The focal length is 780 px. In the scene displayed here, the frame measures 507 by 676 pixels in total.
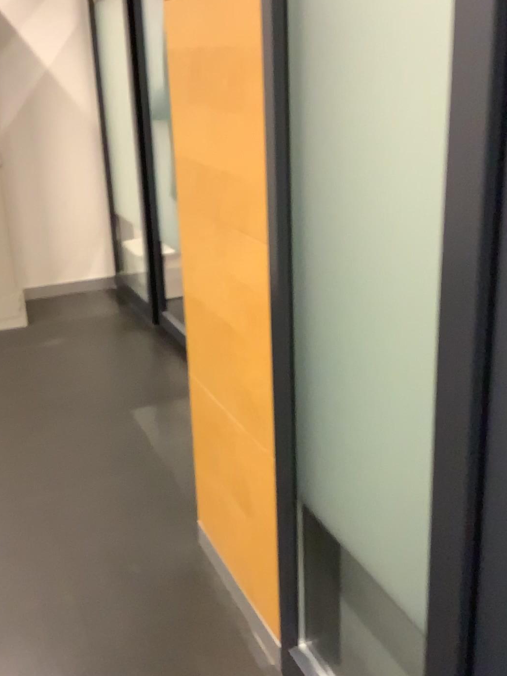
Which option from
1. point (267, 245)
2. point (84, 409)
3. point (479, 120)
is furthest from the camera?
point (84, 409)

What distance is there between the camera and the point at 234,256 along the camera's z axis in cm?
180

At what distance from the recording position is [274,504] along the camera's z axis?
1.73 metres

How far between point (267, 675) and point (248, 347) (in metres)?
0.81

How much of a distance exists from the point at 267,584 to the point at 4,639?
712 mm

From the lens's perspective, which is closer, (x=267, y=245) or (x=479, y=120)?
(x=479, y=120)

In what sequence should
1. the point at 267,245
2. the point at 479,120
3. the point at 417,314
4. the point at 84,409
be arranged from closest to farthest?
the point at 479,120 < the point at 417,314 < the point at 267,245 < the point at 84,409

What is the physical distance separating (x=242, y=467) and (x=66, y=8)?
356 cm

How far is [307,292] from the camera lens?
152 centimetres

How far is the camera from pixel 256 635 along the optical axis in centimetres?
207

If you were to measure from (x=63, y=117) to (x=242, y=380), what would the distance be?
3358 millimetres

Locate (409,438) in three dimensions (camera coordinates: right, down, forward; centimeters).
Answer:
(25, 16, 125)

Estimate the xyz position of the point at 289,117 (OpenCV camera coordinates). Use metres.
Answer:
(0.07, -0.42, 1.46)

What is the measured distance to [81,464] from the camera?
295 cm

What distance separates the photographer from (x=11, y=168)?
467cm

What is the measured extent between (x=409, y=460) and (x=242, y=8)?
93 cm

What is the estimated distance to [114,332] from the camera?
14.1 feet

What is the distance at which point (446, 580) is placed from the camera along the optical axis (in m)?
1.20

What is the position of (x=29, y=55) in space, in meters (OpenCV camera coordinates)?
(-1.30, -1.65, 4.51)

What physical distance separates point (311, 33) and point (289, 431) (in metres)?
0.80

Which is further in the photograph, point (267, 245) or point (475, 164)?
point (267, 245)

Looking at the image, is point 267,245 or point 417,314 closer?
point 417,314

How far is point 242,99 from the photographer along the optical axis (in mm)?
1605
